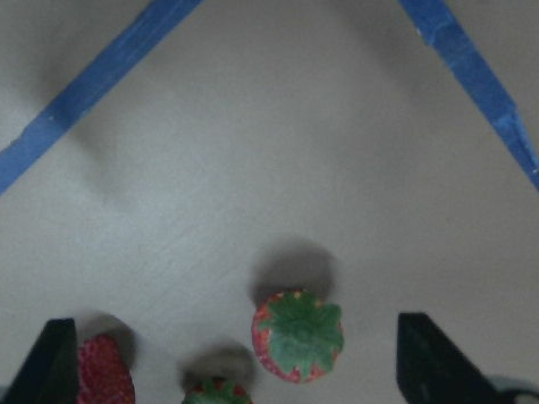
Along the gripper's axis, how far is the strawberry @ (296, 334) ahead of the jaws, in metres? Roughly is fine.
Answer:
0.01
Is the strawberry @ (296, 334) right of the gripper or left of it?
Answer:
right
